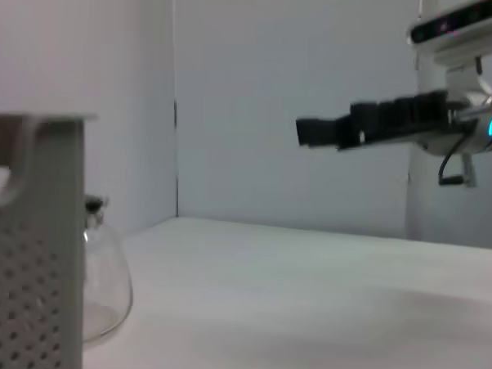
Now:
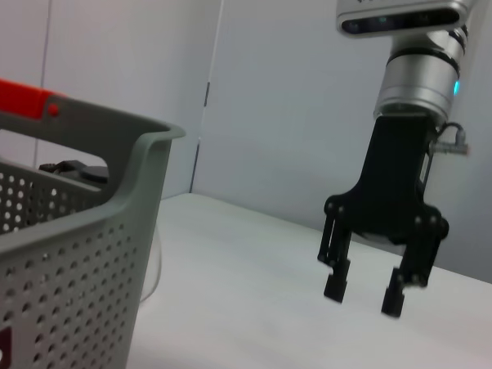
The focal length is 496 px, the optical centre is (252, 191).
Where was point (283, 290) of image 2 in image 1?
[275, 295]
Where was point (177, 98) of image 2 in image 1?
[141, 122]
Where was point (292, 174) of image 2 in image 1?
[275, 180]
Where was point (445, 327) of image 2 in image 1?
[458, 305]
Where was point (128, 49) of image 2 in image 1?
[74, 75]
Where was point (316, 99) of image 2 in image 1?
[285, 97]
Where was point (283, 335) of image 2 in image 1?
[275, 341]
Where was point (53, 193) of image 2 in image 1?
out of view
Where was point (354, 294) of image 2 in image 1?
[354, 287]
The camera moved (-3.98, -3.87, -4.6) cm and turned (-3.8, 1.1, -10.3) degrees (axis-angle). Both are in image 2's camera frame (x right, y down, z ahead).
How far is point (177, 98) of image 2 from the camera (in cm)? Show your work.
In image 1: (141, 122)
Lens distortion: small
With the camera's turn undone = (141, 122) rotated by (3.8, -1.1, 10.3) degrees = (147, 68)
Disparity in x = 147 - 177 = -30 px
Pixels from centre = 147 - 252 = -105 px
Depth = (focal length × move right - pixels from centre × move ahead) / disparity = (496 × (-3.98) - (-105) × (-4.6)) / (-30) = (-1974.08 - 483) / (-30) = -2457.08 / (-30) = 81.9 cm
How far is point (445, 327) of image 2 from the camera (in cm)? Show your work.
In image 1: (458, 305)
Lens distortion: small
With the camera's turn undone = (458, 305) rotated by (3.8, -1.1, 10.3) degrees = (424, 303)
Disparity in y = 303 - 327 = -24 px
Pixels from centre = 303 - 191 = 112 px
Depth = (focal length × move down - pixels from centre × move ahead) / disparity = (496 × (-3.87) - 112 × (-4.6)) / (-24) = (-1919.52 - (-515.2)) / (-24) = -1404.32 / (-24) = 58.5 cm
